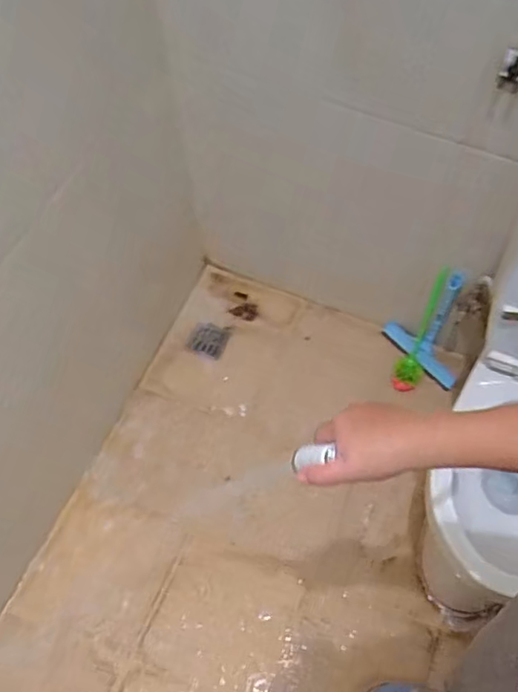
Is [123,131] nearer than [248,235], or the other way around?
[123,131]

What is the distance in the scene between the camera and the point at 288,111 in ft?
4.064

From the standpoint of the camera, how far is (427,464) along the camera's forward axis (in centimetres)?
47.5

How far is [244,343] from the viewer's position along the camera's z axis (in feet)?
5.061

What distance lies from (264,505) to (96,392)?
1.588 feet

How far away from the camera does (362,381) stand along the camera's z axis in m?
1.509

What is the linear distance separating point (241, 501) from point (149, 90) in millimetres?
854

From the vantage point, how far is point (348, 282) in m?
1.582

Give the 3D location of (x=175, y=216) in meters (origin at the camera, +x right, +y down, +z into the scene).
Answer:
(-0.183, -0.282, 1.484)

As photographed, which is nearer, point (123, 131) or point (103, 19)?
point (103, 19)

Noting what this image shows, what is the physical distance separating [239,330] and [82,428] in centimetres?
46.5

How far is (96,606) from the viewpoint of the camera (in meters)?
1.235

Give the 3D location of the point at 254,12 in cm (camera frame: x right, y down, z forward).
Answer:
(0.3, -54.3, 113.4)

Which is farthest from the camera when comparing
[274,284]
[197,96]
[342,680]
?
[274,284]

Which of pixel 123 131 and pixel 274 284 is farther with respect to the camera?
pixel 274 284

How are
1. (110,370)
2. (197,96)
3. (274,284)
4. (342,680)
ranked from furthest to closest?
(274,284) → (110,370) → (197,96) → (342,680)

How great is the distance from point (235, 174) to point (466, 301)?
580 mm

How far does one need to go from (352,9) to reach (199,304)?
29.32 inches

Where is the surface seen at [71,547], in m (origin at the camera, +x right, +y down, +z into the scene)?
(-0.410, 0.447, 1.302)

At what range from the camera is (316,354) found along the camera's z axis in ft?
5.069

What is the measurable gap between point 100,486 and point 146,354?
0.356 meters

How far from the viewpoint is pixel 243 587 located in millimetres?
1235

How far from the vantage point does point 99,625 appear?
1.209 m
